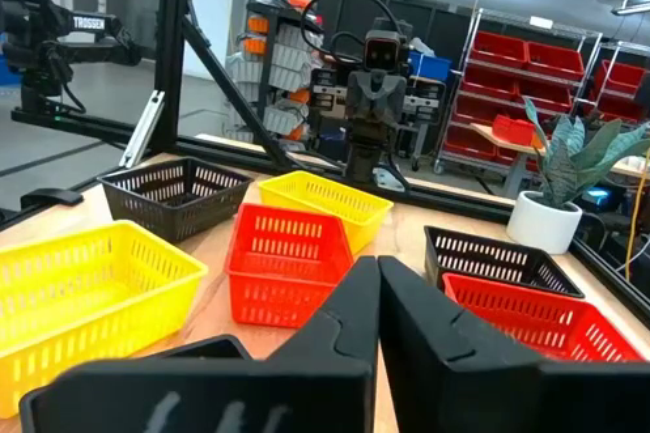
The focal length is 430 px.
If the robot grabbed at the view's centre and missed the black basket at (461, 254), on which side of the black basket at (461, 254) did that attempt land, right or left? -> left
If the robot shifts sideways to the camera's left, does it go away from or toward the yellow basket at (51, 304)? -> toward
